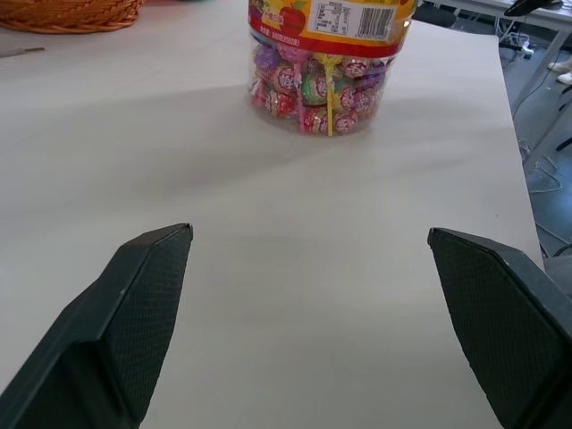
Judging by eye, the spot at pixel column 342, row 46 is 269 mm from the camera.
The spot at pixel column 120, row 273 is at a depth of 67 mm.
The spot at pixel column 342, row 46 and the spot at pixel column 476, row 262 are 237 mm apart.
In camera coordinates, the spot at pixel column 476, row 262 has a depth of 78 mm.
Measured point to point, the spot at pixel column 275, row 143 and the spot at pixel column 120, row 273 are 254 mm apart.
Comparing the spot at pixel column 275, row 143 and the spot at pixel column 168, row 272, the smaller distance from the camera belongs to the spot at pixel column 168, row 272.
